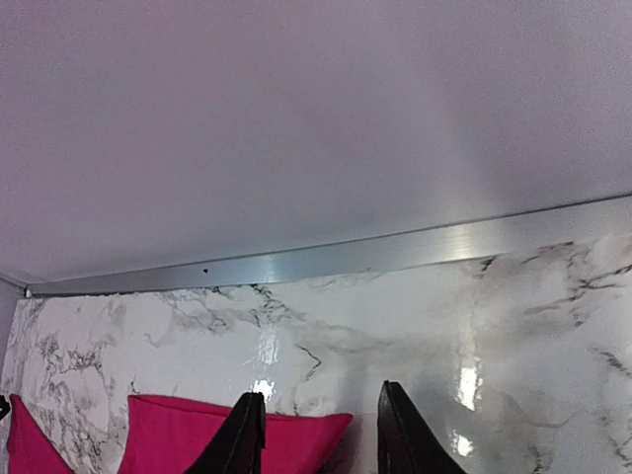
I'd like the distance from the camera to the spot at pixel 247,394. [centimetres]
8.8 centimetres
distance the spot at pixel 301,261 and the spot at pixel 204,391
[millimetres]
92 millimetres
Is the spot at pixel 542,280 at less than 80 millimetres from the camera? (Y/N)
N
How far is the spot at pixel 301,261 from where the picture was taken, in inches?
7.0 inches
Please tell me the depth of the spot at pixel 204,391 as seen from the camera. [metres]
0.172 metres
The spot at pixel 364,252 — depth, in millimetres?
157 millimetres
